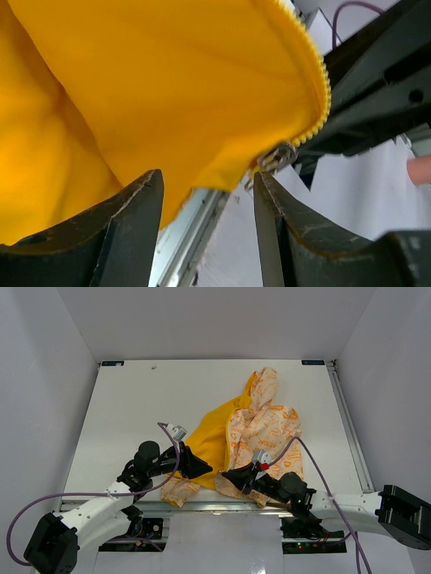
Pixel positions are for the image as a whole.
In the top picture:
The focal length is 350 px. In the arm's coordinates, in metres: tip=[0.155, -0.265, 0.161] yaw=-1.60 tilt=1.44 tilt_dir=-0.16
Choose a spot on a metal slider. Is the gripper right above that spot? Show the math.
Metal slider: at (277, 156)
Where the gripper would land: (71, 234)
Gap right in the image ≈ 0.035 m
Gap up in the image ≈ 0.017 m
Image right, in the arm's axes = (cos(yaw), sin(yaw)) = (cos(-1.60), sin(-1.60)) = (-0.029, -1.000)
Image up, in the arm's axes = (-sin(yaw), cos(yaw)) = (1.000, -0.029)
Move = gap right * image right + gap up * image up = 0.035 * (-0.029, -1.000) + 0.017 * (1.000, -0.029) = (0.016, -0.035) m
Goal = tip + move = (0.155, -0.265) + (0.016, -0.035) = (0.171, -0.300) m
Length of the move = sqrt(0.016^2 + (-0.035)^2) = 0.038 m
Lined up (within 0.02 m)? 0.038 >= 0.02, so no
